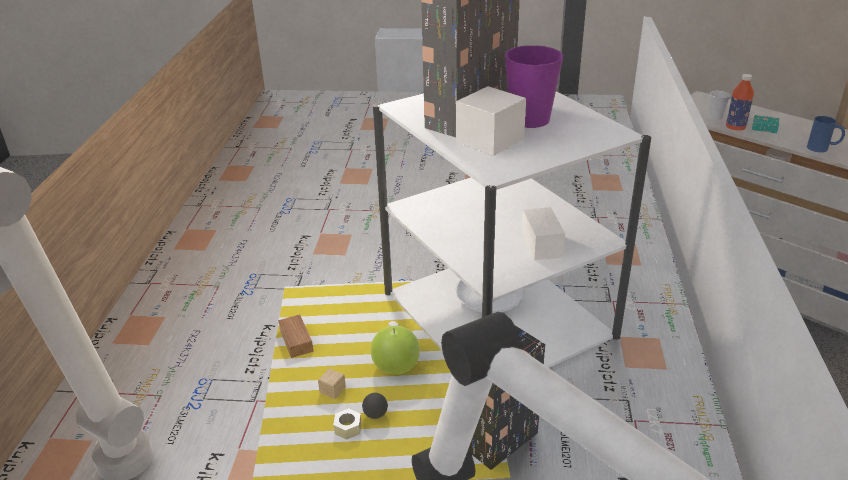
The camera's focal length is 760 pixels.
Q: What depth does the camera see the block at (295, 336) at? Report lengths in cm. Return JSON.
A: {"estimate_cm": 131}
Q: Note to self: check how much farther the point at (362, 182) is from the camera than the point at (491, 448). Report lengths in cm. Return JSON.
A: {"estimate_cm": 74}
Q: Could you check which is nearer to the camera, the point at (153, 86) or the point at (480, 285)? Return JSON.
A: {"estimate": "point at (480, 285)"}
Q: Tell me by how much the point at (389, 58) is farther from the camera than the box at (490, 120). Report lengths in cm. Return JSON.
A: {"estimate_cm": 157}
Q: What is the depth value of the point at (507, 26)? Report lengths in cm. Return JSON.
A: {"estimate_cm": 115}
